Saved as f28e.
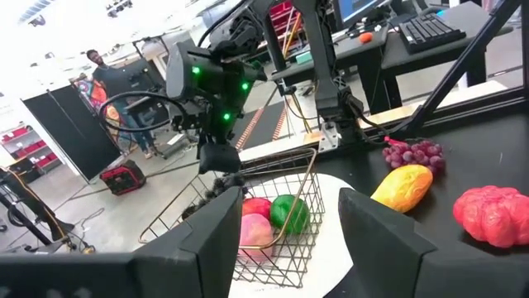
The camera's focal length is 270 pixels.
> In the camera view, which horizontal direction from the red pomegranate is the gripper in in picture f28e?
Left.
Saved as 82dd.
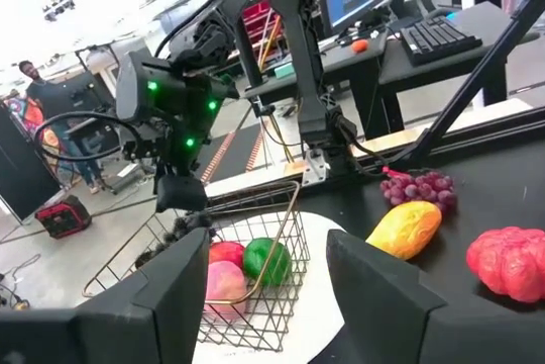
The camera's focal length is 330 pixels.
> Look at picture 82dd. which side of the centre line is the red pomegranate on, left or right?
Right.
